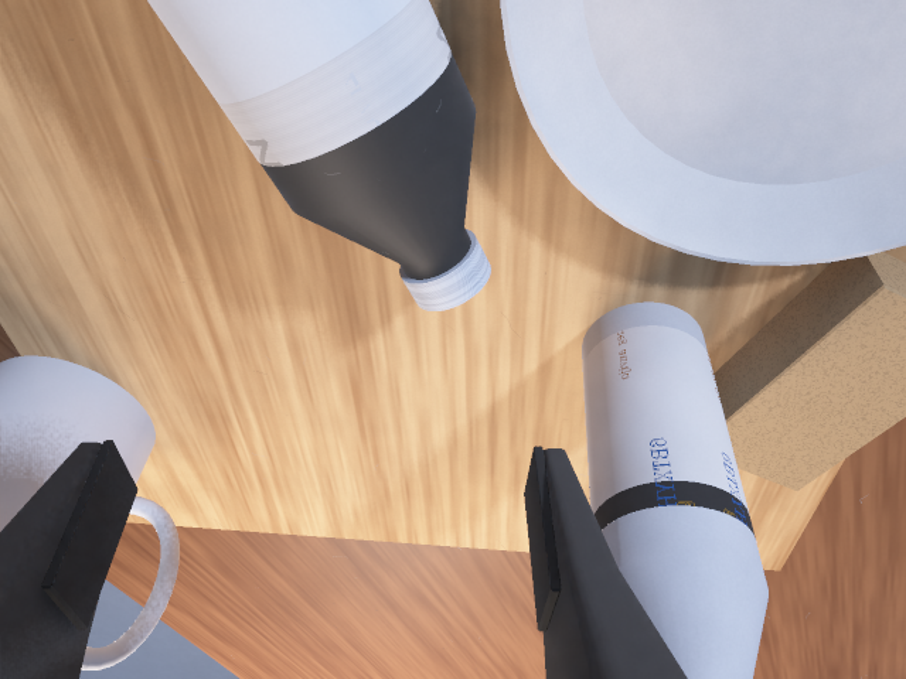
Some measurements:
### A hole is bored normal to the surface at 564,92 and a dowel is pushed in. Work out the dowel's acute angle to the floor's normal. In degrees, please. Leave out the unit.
34

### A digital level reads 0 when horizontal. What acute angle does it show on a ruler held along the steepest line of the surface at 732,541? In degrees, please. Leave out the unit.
90

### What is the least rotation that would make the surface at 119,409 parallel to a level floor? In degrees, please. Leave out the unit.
87

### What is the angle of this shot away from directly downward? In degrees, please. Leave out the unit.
43

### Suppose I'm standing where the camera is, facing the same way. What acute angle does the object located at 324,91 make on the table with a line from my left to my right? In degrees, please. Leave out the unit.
65

